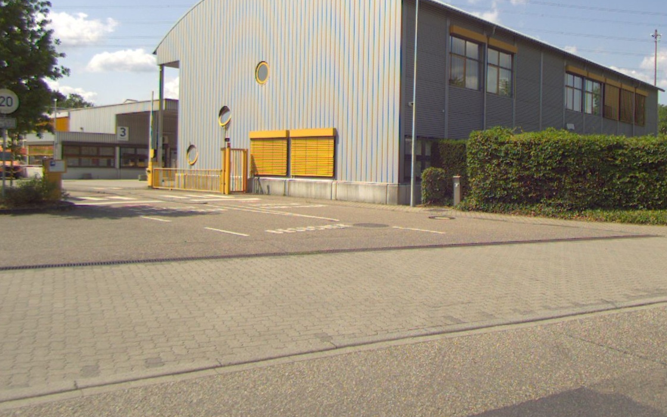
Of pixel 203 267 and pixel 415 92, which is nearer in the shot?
pixel 203 267

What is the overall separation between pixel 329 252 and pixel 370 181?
38.2ft

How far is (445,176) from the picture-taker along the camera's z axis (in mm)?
20320

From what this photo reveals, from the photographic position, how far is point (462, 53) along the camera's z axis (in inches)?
921

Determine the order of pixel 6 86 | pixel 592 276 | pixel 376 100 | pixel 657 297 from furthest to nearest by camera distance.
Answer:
pixel 376 100, pixel 6 86, pixel 592 276, pixel 657 297

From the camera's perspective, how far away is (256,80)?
2576 cm

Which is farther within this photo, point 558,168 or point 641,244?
point 558,168

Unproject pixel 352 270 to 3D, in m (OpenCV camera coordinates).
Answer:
(0.27, 0.81, 8.13)

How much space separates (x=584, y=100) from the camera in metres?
33.5

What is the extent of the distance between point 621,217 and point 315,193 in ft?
37.6

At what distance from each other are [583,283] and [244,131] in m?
20.6

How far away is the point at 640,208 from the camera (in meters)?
15.5

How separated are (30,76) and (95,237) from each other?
7.53 metres

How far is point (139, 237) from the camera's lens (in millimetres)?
10781

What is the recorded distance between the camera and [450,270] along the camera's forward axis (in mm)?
8280

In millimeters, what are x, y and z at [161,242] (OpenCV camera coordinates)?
(-2913, 551, 10242)

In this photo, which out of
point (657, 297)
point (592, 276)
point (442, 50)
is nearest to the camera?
point (657, 297)

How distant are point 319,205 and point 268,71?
29.0 feet

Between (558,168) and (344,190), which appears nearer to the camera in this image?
(558,168)

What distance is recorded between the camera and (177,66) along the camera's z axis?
29998 mm

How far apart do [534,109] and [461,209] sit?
12.9m

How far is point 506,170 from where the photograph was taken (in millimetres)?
17557

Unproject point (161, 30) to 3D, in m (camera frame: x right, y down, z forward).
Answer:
(-8.96, -9.01, 30.66)
